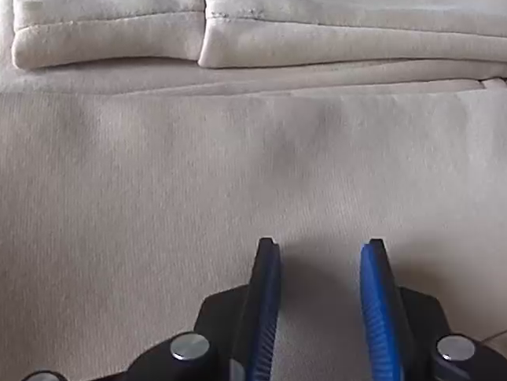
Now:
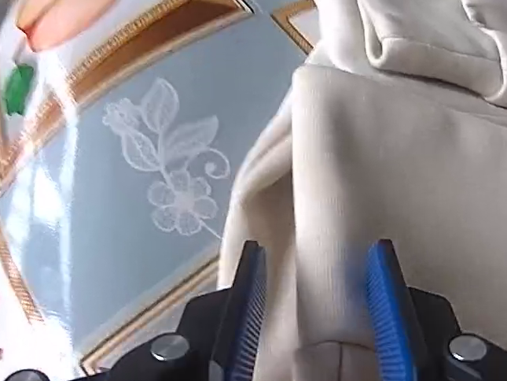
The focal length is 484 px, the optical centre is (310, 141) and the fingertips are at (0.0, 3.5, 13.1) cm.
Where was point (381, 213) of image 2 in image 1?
out of view
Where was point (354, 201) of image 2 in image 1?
out of view
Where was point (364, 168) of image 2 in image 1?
out of view
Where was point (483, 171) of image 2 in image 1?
[143, 166]
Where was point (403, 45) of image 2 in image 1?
[31, 33]
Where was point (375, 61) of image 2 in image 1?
[15, 62]
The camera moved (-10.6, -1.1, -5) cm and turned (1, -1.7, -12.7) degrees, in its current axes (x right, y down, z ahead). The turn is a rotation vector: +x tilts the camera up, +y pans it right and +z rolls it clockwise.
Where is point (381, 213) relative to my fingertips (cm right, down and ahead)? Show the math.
Same point in image 1: out of view, so can't triangulate
Depth ≈ 14.4 cm
Right of the camera = (x − centre x) × depth ÷ focal length = (381 − 310) × 14.4 ÷ 484 = 2.1 cm
Down from the camera = (y − centre y) × depth ÷ focal length = (213 − 141) × 14.4 ÷ 484 = 2.1 cm
From the fingertips = (right, down, depth) − fingertips = (2.1, 2.1, 14.4) − (0.0, 3.5, 13.1) = (2.1, -1.4, 1.3) cm
Between the fingers? no
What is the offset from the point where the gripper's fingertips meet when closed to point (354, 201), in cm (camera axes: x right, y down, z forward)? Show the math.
Same point in image 1: out of view, so can't triangulate
Depth ≈ 13.9 cm
Right of the camera = (x − centre x) × depth ÷ focal length = (354 − 310) × 13.9 ÷ 484 = 1.3 cm
Down from the camera = (y − centre y) × depth ÷ focal length = (201 − 141) × 13.9 ÷ 484 = 1.7 cm
From the fingertips = (right, down, depth) − fingertips = (1.3, 1.7, 13.9) − (0.0, 3.5, 13.1) = (1.3, -1.8, 0.8) cm
Between the fingers? maybe
